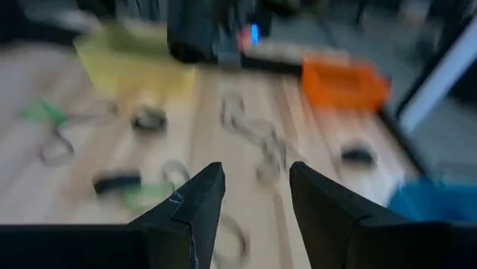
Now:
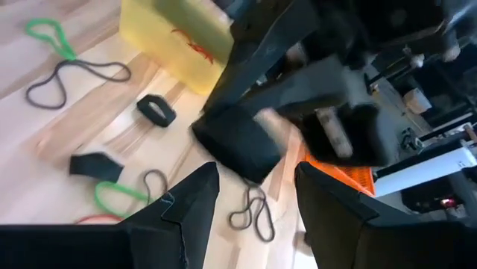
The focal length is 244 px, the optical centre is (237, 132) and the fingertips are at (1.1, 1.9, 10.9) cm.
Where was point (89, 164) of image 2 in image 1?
[109, 184]
